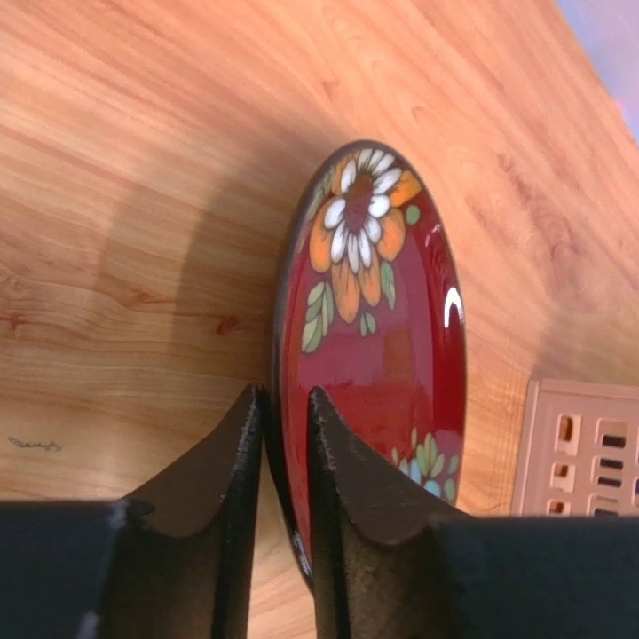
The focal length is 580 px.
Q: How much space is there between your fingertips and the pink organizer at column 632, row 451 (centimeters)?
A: ~23.9 cm.
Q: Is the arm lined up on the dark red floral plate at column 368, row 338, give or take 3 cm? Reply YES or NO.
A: NO.
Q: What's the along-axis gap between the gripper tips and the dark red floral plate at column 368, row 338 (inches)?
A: ~2.0 in.
